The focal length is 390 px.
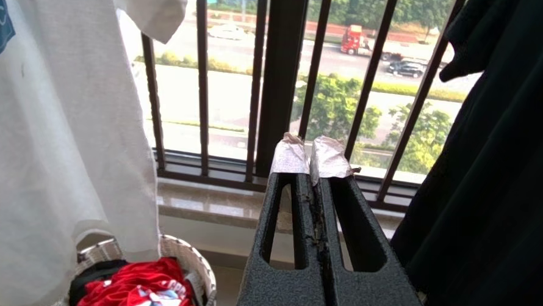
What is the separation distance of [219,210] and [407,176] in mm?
545

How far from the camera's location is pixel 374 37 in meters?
0.819

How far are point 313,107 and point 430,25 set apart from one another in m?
0.326

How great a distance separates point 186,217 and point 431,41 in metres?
0.799

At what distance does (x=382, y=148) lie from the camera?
1038 mm

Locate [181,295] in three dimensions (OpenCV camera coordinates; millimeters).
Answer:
(-207, 328, 900)

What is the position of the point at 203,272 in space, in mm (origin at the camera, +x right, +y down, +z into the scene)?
(-164, 288, 946)

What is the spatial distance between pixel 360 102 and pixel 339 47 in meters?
0.149

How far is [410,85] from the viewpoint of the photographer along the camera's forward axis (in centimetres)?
88.9

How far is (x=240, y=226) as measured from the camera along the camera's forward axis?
1.178 meters

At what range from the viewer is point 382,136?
3.303 ft

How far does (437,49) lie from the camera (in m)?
0.801

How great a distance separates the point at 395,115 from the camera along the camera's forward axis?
0.953 metres

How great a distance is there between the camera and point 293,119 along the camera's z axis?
1039 mm

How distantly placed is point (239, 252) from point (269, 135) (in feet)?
1.394

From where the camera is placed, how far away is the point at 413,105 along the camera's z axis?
912 millimetres

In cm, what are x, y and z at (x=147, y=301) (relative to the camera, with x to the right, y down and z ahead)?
(-25.7, 30.8, 81.4)

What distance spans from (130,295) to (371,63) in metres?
0.696
